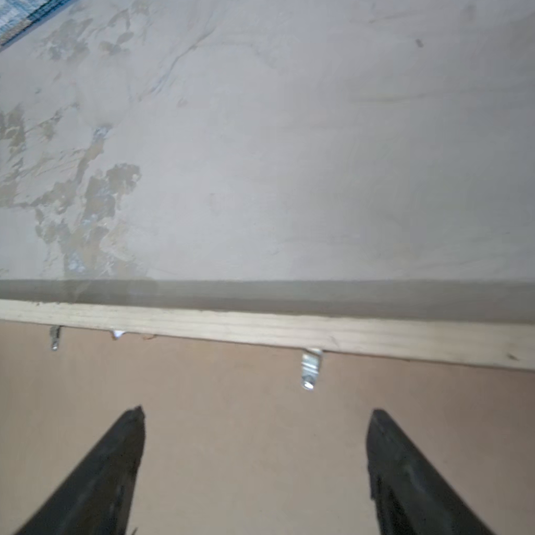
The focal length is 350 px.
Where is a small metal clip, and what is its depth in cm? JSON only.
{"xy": [313, 354], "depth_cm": 18.2}
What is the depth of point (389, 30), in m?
0.189
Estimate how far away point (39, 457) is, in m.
0.266
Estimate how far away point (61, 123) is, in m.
0.321
